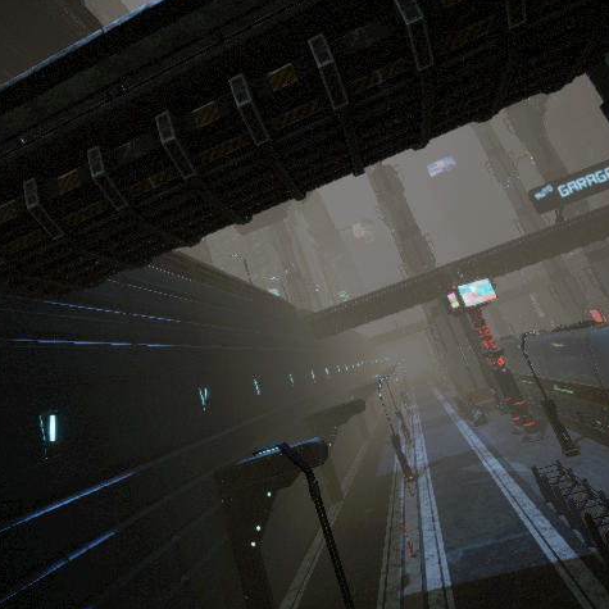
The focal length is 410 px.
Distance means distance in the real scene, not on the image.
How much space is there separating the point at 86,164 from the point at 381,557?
52.7ft

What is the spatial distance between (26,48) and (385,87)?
18.0 metres

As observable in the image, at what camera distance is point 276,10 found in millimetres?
5947

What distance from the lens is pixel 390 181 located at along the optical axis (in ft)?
152

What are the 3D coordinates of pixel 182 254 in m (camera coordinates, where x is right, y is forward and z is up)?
(-5.69, 18.78, 2.38)

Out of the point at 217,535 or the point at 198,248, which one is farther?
the point at 198,248

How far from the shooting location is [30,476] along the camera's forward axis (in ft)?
25.2

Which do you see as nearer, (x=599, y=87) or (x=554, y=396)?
(x=599, y=87)

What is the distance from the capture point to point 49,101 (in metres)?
6.46

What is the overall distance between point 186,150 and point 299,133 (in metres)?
1.86

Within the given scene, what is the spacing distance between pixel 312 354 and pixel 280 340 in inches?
307

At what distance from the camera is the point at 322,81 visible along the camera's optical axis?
20.1 feet

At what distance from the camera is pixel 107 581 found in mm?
8393

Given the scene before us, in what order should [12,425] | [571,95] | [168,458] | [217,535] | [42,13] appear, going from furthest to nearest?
1. [571,95]
2. [42,13]
3. [217,535]
4. [168,458]
5. [12,425]

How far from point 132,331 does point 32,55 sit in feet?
46.5

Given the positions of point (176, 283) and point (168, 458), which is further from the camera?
point (176, 283)

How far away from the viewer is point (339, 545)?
1818 cm

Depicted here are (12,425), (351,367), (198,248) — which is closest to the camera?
(12,425)

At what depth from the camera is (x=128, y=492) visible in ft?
31.5

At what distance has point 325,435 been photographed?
80.6 ft

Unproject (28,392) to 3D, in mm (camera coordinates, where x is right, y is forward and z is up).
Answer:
(-5483, 8161, -1726)

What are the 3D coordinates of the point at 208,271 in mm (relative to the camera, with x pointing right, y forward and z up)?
(-4772, 20036, 1707)

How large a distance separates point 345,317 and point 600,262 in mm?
26043
